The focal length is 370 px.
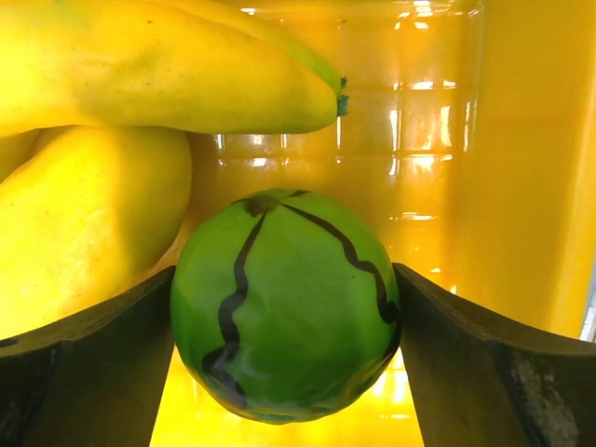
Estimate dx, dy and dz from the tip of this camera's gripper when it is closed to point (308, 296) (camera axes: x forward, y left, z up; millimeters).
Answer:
(-54, -8, 1)

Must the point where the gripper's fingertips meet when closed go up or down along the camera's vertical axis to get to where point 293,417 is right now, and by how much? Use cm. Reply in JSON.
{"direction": "down", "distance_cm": 3.5}

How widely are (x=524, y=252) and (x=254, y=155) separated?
4.37 inches

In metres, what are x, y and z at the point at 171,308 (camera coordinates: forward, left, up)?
(0.112, 0.039, -0.025)

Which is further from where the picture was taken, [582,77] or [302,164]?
[302,164]

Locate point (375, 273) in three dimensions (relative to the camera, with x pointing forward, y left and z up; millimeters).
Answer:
(106, -22, -14)

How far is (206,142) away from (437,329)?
12.1cm

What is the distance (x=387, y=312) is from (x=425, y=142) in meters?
0.084

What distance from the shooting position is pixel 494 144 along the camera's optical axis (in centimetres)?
13.9

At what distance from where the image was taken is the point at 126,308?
97 millimetres

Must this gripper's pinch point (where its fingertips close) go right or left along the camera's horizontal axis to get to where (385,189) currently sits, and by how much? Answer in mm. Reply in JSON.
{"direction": "right", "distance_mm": 44}

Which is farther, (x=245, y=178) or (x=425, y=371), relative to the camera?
(x=245, y=178)

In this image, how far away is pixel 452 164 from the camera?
159 millimetres

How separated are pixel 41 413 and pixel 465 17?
7.03 inches

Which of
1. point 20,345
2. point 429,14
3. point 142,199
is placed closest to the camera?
point 20,345

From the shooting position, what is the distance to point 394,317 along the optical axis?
0.110 m

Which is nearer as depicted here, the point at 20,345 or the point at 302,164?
the point at 20,345

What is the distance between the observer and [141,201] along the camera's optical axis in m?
0.118

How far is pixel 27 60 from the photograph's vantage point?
0.291ft

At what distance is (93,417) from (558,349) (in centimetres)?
9.2

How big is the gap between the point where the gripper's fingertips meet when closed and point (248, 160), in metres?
0.052

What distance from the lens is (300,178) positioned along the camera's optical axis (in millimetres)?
163

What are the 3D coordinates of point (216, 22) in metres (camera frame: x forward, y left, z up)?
(0.102, 0.024, 0.057)

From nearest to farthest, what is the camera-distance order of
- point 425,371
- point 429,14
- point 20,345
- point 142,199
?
point 20,345
point 425,371
point 142,199
point 429,14

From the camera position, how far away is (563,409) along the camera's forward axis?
0.049 meters

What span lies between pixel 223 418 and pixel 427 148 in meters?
0.174

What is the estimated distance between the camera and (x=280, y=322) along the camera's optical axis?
94 millimetres
